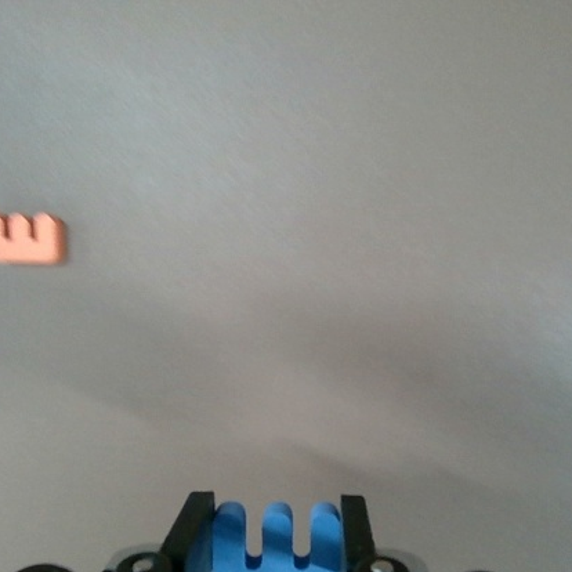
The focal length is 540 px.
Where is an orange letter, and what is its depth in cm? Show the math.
Location: (24, 239)
Endpoints: (24, 216), (24, 264)
Size in the image = 264 - 216 = 48 px
Physical size ≈ 2.1 cm
Depth = focal length × physical size / size in the image = 540 × 2.1 / 48 = 23.6 cm
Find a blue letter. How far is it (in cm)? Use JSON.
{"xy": [275, 549], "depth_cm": 15.1}
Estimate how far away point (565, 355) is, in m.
0.236
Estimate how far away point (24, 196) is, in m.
0.235
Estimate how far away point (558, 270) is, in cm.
23.1
